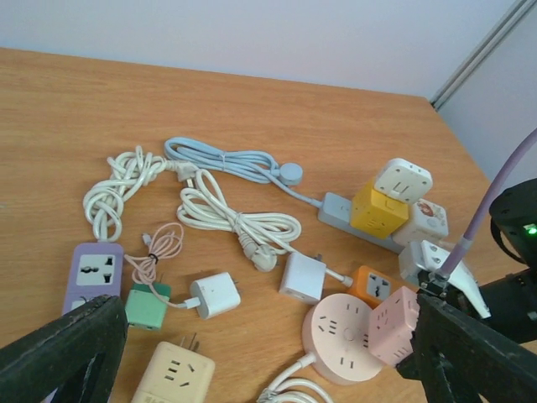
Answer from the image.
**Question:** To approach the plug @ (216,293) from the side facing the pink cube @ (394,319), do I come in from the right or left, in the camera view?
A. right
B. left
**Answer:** A. right

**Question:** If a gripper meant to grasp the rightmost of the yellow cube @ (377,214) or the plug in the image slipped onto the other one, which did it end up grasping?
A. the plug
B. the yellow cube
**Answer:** A. the plug

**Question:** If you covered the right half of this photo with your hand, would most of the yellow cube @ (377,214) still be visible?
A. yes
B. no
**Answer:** B. no

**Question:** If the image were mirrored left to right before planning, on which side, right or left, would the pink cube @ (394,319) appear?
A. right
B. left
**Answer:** B. left

